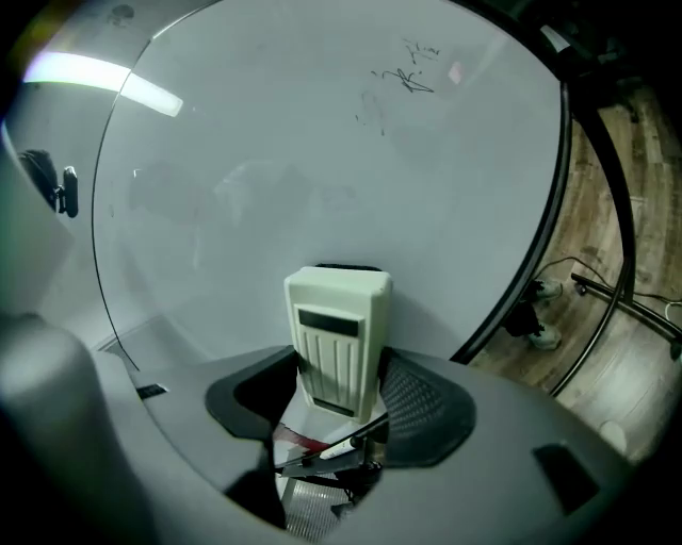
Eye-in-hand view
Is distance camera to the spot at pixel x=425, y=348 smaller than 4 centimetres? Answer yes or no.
no
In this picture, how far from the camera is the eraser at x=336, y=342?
about 8.6 centimetres
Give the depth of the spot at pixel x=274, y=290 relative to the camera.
about 11.2 centimetres
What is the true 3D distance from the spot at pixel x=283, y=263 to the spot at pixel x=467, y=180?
about 12.7 centimetres
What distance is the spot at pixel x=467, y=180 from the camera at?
about 7.3 centimetres
